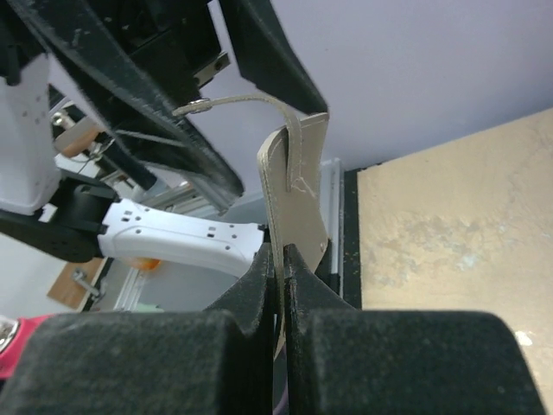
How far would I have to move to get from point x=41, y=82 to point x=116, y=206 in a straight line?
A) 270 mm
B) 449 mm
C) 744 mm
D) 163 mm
D)
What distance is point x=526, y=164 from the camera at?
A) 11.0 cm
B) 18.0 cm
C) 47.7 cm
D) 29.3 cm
C)
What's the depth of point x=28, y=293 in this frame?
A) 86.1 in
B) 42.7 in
A)
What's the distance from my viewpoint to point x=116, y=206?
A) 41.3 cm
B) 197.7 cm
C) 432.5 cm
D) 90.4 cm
A)
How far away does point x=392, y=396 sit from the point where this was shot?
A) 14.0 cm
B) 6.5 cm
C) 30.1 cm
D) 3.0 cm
D)
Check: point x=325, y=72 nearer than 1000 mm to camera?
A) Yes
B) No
A)
